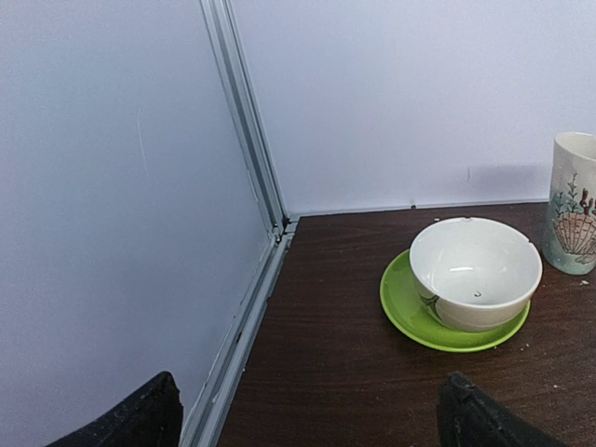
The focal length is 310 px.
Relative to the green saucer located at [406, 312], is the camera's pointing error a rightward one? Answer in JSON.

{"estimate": "no"}

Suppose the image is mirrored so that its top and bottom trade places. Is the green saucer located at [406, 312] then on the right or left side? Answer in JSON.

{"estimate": "right"}

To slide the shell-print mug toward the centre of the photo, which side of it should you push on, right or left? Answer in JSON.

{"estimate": "right"}

